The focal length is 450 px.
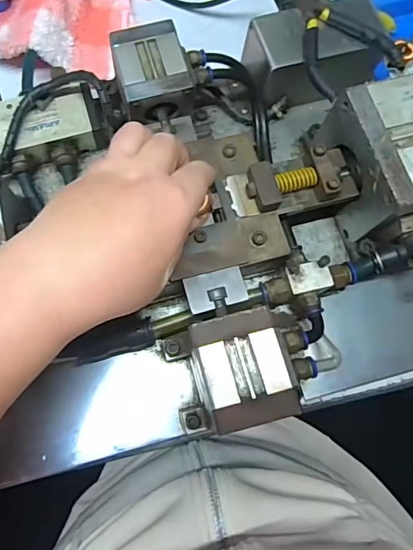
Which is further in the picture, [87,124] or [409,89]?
[87,124]

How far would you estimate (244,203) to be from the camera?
1.096ft

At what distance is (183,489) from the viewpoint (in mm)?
324

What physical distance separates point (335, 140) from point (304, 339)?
0.512ft

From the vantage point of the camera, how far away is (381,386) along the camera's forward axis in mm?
416

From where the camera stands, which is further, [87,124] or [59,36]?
[59,36]

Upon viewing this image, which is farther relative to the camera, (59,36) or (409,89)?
(59,36)

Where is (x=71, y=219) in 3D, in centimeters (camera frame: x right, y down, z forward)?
(-7.0, -3.0, 22.2)

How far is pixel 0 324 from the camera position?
192mm

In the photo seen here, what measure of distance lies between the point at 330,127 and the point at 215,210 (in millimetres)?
118

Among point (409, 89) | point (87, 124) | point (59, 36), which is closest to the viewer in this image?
point (409, 89)

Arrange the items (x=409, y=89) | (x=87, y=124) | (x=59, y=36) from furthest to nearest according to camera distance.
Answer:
(x=59, y=36) → (x=87, y=124) → (x=409, y=89)

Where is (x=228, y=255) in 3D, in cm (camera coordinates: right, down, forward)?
(1.3, -1.8, 31.9)

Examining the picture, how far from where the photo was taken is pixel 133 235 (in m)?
0.227

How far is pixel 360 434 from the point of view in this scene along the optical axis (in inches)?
19.47

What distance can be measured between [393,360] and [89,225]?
0.873 feet

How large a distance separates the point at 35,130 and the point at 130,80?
0.093 m

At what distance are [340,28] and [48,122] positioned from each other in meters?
0.249

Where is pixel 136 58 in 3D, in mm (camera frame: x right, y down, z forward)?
(-54, -168, 326)

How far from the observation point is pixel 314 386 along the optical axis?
376 mm

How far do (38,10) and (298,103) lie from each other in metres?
0.267

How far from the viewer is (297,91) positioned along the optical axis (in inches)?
16.39

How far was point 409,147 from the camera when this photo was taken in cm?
31.1
